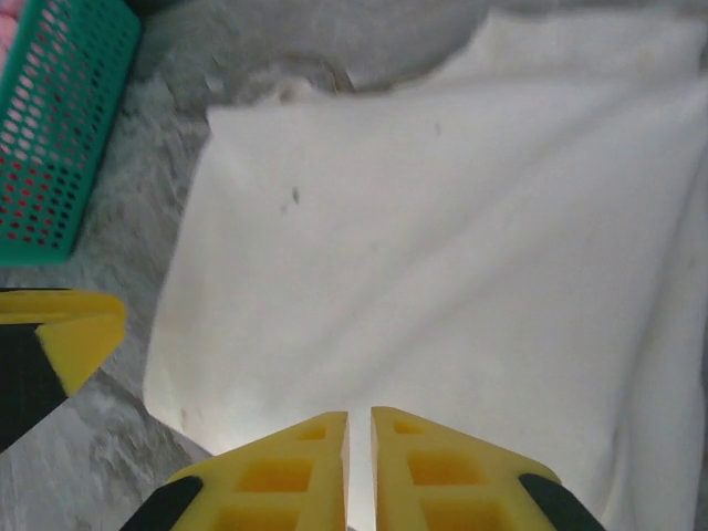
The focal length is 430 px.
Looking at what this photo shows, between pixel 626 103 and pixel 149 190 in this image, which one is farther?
pixel 149 190

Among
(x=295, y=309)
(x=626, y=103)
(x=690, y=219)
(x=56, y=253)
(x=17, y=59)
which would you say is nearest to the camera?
(x=690, y=219)

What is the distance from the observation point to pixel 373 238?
0.804 feet

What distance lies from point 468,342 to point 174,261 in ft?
0.796

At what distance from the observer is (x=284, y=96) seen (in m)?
0.316

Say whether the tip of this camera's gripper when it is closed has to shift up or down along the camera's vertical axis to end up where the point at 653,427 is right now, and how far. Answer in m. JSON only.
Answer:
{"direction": "down", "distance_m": 0.024}

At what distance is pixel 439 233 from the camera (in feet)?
0.731

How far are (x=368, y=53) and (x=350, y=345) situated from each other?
186 mm

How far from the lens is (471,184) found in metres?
0.219

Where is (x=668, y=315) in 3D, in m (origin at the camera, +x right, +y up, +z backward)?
(0.119, -0.019, -0.162)

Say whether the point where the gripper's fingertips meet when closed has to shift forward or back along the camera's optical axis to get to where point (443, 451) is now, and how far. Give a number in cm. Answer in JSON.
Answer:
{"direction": "back", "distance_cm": 2.2}

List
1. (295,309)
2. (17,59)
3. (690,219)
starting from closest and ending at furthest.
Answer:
(690,219) → (295,309) → (17,59)

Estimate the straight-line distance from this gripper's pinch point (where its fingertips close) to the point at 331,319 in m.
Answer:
0.150

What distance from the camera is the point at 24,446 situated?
0.425 m

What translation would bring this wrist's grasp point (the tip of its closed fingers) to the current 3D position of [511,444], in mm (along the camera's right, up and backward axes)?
(65, -40, -88)

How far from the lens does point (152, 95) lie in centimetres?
43.2

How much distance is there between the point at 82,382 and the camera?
0.198 m

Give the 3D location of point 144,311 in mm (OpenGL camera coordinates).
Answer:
(-176, -38, -359)

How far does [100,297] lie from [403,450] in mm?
237

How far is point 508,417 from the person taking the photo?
18.5 centimetres

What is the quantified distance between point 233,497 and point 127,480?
334 millimetres

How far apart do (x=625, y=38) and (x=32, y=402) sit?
12.07 inches

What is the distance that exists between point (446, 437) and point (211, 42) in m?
0.418

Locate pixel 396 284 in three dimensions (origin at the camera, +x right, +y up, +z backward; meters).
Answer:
(0.022, -0.010, -0.230)

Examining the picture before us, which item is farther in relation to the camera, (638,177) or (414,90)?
(414,90)

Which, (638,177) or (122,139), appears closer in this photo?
(638,177)

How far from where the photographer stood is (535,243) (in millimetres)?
195
